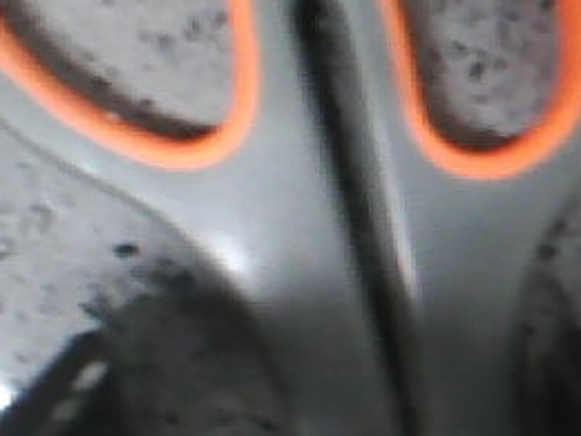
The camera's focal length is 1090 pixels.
What's the camera's distance to the point at (146, 352)? (in m) Just the number.
Answer:
0.13
distance from camera to the point at (52, 126)? (in m) Just the number.
Answer:
0.12
How far do you reckon the point at (52, 126) is from the point at (313, 309)? (in m) Just the number.
Answer:
0.03
Checking: how far is the point at (146, 352) from the point at (12, 92)? (in m) Just the number.
Answer:
0.03
Could you estimate how far the point at (313, 309) is from the camera? (in m) Just the number.
Answer:
0.12
Camera-to-point at (287, 329) range? (in m) Just the number.
Answer:
0.12
Using depth, how far is the point at (287, 329) from the point at (63, 184)? (in m) Just the number.
Answer:
0.03
